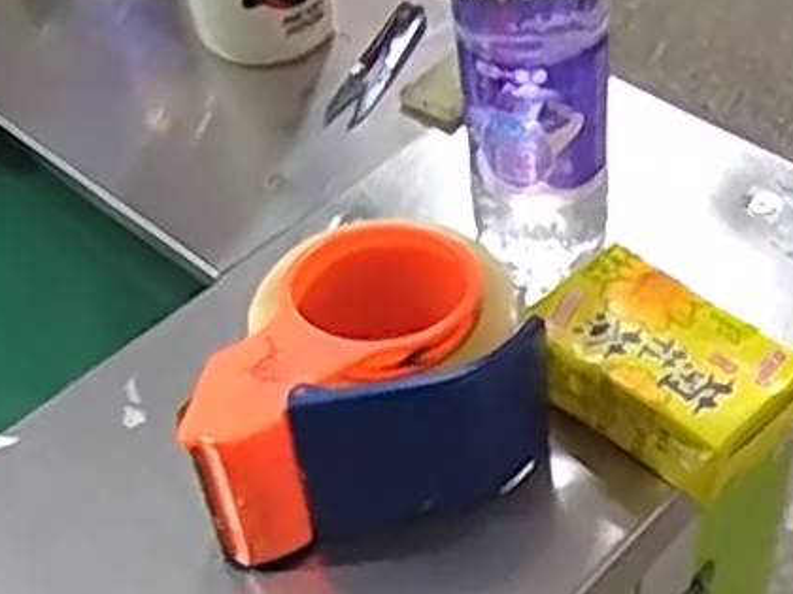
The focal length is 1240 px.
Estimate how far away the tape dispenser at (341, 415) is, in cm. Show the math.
Endpoints: (177, 433), (540, 329)
Actual size ≈ 15.2 cm
Size in pixels = √((540 - 177)² + (433 - 329)²) = 378 px
Distance from the camera = focal length · actual size / size in pixels = 1240 · 15.2 / 378 = 49.9 cm
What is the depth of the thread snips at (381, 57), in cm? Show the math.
Endpoints: (416, 3), (328, 125)
Actual size ≈ 8.5 cm
Size in pixels = √((416 - 328)² + (125 - 3)²) = 150 px
Distance from the camera = focal length · actual size / size in pixels = 1240 · 8.5 / 150 = 70.3 cm
